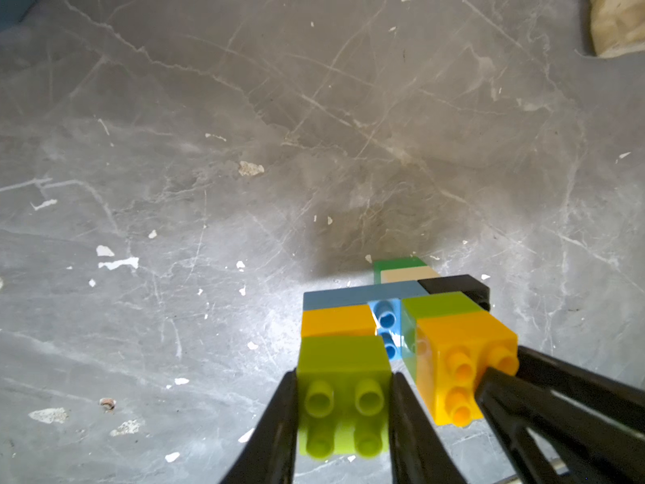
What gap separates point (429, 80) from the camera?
16.5 cm

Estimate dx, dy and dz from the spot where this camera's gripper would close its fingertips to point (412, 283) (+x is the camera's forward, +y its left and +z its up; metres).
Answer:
(0.047, -0.043, 0.028)

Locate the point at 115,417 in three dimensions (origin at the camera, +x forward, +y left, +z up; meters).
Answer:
(0.199, 0.144, -0.114)

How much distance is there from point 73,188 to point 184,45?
101mm

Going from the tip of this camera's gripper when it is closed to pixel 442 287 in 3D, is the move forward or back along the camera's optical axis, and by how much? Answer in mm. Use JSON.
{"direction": "forward", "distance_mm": 42}

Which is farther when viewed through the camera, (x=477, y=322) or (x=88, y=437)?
(x=88, y=437)

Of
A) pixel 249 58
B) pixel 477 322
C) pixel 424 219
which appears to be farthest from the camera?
pixel 424 219

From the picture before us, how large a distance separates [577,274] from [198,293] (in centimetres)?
28.2

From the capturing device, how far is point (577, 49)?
165mm

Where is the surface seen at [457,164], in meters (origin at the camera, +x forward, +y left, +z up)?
(0.176, -0.091, 0.049)

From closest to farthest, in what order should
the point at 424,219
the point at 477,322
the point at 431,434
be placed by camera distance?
the point at 431,434
the point at 477,322
the point at 424,219

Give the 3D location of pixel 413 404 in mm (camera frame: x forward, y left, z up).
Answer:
(76, -26, -43)

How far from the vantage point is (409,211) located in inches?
7.13

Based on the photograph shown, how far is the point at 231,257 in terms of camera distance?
181mm

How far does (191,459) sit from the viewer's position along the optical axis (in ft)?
0.690

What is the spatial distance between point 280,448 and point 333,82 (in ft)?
0.552

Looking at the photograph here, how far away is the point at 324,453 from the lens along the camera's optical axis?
0.087 meters

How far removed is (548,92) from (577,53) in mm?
29

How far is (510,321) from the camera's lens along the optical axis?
0.668ft

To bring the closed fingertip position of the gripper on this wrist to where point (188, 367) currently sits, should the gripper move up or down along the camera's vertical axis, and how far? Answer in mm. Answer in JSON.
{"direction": "down", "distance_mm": 33}

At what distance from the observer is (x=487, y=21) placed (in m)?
0.160

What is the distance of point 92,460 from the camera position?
0.672 feet

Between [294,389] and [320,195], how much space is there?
0.376ft

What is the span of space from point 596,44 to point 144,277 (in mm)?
321

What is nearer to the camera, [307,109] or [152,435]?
[307,109]

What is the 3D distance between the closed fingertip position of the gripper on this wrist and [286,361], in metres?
0.112

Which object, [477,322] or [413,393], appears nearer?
[413,393]
